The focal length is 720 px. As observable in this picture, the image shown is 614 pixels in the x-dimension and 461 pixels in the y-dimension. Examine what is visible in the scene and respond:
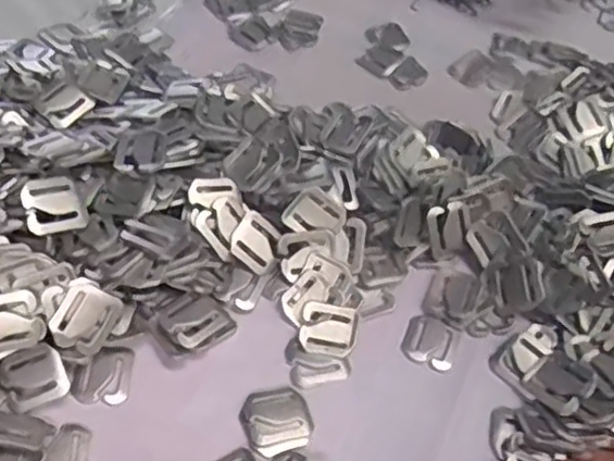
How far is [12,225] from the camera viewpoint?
0.443m

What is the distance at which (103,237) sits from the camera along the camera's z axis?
46.4 centimetres

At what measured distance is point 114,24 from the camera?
66.5cm

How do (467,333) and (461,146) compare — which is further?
(461,146)

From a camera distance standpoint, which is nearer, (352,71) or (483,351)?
(483,351)

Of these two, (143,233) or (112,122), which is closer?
(143,233)

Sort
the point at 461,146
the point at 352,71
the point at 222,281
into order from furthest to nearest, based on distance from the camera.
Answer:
the point at 352,71
the point at 461,146
the point at 222,281

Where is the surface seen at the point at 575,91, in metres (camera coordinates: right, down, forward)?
(0.236, -0.122, 0.648)

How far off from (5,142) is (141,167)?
9.2 cm

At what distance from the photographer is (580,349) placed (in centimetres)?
47.6

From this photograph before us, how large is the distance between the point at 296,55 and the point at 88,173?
25.8 cm

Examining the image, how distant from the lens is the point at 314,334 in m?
0.480

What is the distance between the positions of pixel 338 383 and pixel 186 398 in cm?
9.9

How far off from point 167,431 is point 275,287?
126 mm

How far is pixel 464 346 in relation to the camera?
0.498m

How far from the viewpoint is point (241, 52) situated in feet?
2.200

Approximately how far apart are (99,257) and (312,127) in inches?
8.10

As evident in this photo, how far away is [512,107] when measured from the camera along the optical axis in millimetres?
645

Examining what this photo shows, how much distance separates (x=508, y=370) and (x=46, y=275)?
0.999 ft

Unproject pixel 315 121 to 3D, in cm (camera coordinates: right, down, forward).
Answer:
(0.7, -8.7, 58.0)

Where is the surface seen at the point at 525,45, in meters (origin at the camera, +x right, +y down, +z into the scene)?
(0.210, -0.178, 0.706)

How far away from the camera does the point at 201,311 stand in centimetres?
47.2

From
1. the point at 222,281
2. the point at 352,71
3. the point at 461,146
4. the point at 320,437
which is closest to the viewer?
the point at 320,437
